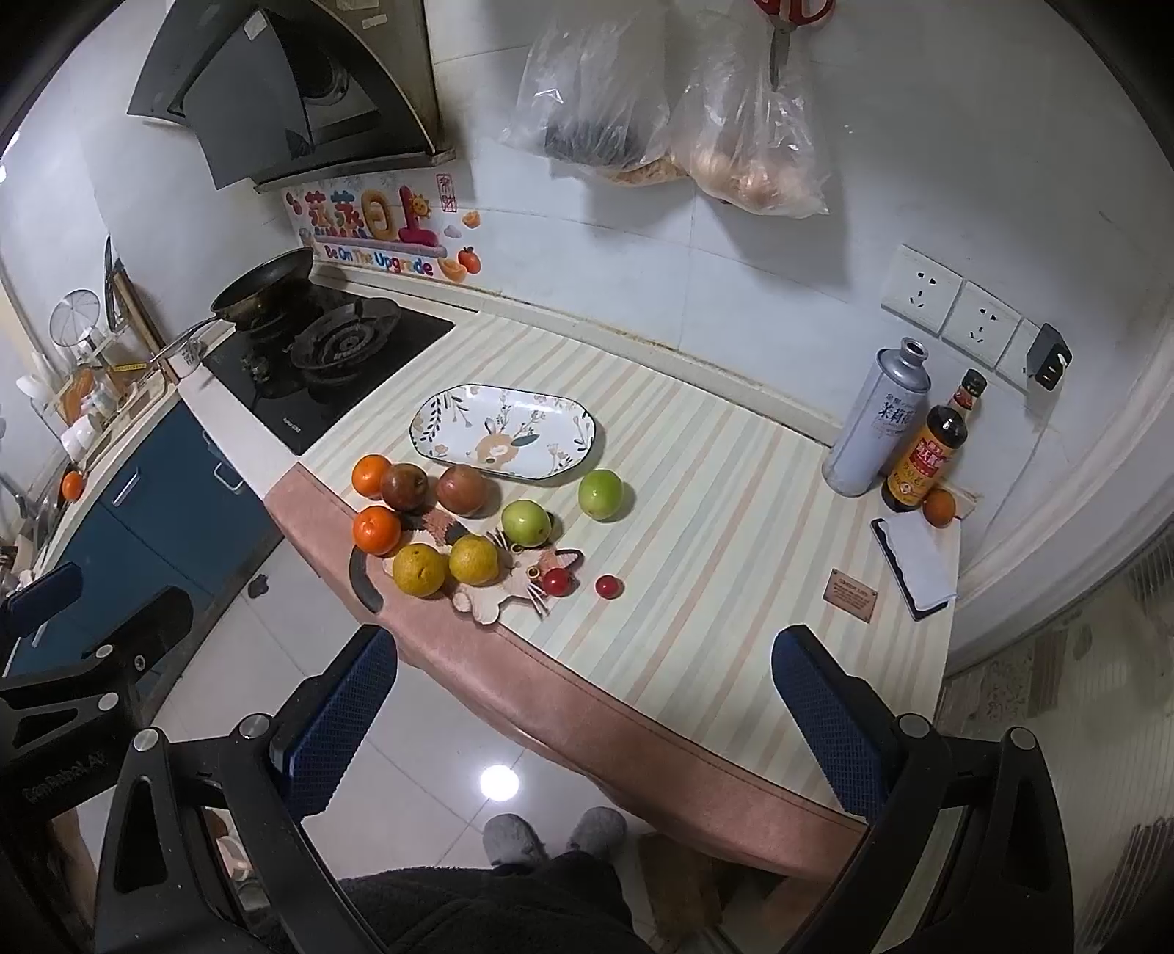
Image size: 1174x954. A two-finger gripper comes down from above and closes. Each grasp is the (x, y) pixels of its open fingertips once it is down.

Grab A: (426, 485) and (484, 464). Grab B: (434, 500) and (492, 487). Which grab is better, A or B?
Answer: B

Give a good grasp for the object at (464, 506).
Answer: [[433, 505], [492, 481]]

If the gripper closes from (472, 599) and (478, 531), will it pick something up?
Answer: Yes

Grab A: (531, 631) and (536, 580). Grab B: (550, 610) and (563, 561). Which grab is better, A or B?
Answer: B

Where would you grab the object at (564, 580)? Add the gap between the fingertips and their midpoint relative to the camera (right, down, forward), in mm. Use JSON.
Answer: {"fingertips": [[531, 582], [583, 586]], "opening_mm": 62, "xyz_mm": [-31, 99, 524]}

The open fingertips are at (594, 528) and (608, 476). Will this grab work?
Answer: Yes

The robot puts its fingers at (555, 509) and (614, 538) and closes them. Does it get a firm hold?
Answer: No

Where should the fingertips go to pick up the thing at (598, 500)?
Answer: [[572, 501], [629, 501]]

